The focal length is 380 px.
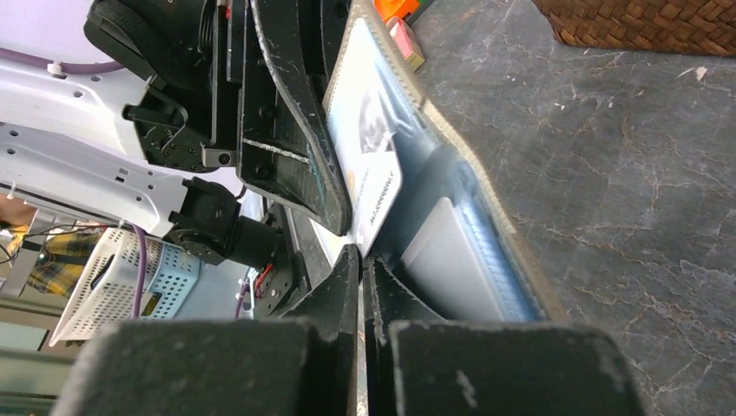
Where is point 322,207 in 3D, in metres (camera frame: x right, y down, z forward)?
(-0.018, -0.001, 0.159)

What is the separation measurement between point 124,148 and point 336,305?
29.0 centimetres

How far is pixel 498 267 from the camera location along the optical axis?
9.6 centimetres

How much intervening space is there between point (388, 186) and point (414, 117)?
2.5 cm

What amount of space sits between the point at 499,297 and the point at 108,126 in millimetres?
304

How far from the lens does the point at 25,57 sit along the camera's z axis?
272 millimetres

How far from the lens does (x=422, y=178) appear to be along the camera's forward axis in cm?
12.2

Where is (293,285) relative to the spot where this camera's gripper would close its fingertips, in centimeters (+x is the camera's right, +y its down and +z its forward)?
(-8.5, 7.5, 30.1)

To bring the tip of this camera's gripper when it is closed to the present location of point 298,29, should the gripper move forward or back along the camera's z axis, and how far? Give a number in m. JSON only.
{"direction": "forward", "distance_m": 0.023}

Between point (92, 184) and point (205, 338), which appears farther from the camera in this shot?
point (92, 184)

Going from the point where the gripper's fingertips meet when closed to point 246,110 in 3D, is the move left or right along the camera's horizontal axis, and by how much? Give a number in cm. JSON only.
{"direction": "left", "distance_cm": 5.8}

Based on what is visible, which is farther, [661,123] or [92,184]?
[92,184]

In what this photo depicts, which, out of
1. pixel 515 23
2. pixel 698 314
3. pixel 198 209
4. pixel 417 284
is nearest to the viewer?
pixel 417 284

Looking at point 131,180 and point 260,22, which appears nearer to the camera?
point 260,22

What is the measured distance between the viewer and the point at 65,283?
130.6 cm

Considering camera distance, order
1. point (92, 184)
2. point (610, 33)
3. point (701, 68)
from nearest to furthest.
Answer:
point (701, 68)
point (610, 33)
point (92, 184)

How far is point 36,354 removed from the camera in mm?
3804

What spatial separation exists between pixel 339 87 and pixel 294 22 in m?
0.051

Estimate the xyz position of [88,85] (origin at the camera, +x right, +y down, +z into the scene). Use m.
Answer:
(-0.204, -0.092, 0.274)

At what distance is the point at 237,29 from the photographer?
177mm

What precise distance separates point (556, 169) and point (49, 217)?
2.787ft

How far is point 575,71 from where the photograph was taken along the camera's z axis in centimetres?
25.8

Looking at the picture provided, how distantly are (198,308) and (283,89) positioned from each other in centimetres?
67.7

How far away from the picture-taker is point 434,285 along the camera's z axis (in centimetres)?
12.1

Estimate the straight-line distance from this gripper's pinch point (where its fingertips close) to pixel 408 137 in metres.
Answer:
0.052

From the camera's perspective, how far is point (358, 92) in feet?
0.439

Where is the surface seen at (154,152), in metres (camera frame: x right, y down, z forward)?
(-0.170, -0.045, 0.300)
